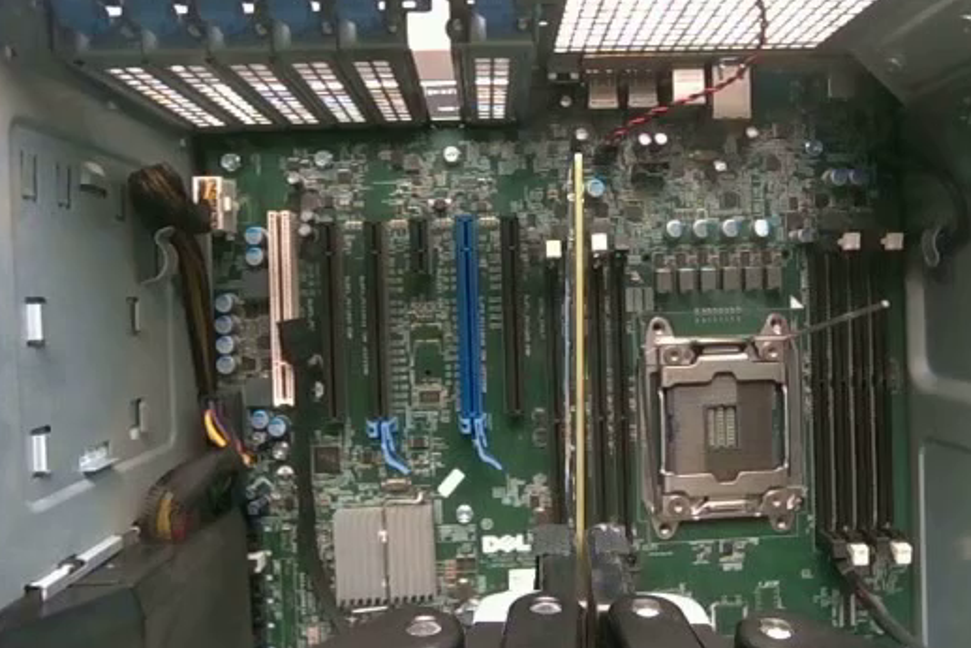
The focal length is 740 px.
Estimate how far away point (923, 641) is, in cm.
34.5
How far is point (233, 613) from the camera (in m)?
0.29
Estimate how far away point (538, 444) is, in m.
0.34
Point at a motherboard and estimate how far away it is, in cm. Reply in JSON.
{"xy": [400, 280], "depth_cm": 33.8}
